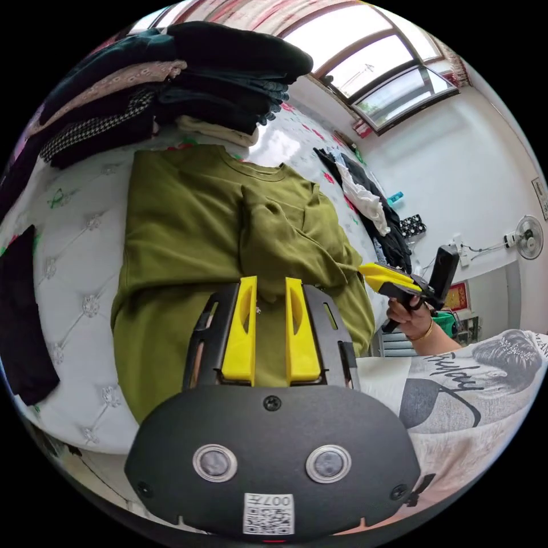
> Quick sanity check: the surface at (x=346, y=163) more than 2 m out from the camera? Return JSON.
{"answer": false}
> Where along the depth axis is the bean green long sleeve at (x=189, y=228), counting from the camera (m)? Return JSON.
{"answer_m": 0.279}
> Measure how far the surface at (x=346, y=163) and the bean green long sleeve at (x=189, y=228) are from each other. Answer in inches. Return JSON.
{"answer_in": 54.1}
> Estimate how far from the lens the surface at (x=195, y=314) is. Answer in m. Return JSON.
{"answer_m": 0.266}
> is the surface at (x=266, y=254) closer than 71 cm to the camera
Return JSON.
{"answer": true}
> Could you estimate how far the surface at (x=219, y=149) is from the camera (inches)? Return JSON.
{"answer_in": 15.5}
